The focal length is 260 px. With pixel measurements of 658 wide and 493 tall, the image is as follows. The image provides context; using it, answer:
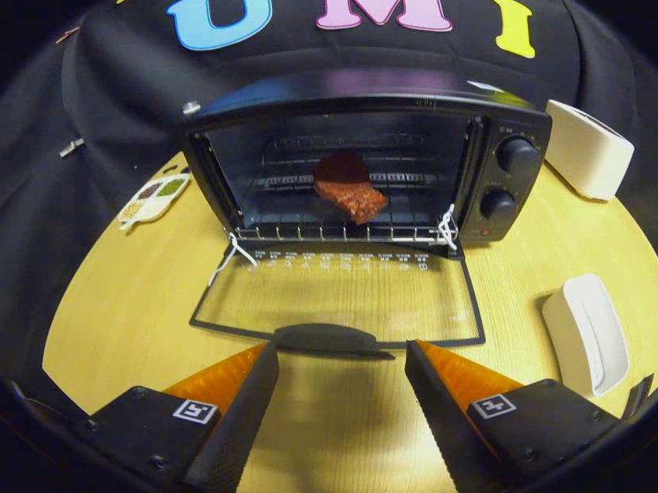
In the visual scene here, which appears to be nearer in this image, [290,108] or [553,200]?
[290,108]

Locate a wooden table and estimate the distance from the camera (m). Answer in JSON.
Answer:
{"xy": [122, 327], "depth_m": 0.265}

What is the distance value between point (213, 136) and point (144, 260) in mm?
276

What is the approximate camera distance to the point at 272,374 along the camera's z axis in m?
0.129

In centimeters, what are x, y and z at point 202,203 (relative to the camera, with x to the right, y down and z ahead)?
(-22.6, -8.7, 42.3)

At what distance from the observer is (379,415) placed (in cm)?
17.0

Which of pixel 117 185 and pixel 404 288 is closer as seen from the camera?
pixel 404 288

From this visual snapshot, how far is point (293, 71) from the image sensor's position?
526 mm

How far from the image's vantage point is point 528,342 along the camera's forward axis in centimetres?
18.5

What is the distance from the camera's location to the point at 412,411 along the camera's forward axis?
0.166 meters

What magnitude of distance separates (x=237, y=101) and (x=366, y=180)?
0.515ft

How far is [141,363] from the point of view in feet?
0.739

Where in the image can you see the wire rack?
[339, 227]

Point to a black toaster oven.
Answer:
(369, 168)

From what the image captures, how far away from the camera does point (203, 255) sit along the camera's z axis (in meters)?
0.331

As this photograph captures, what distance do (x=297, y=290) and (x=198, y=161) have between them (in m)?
0.181

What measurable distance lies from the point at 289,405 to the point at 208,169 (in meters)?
0.263

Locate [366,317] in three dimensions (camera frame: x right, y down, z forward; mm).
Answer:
(35, 78, 239)

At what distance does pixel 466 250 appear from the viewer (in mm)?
278

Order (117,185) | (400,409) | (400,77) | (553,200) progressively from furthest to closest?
(117,185)
(553,200)
(400,77)
(400,409)
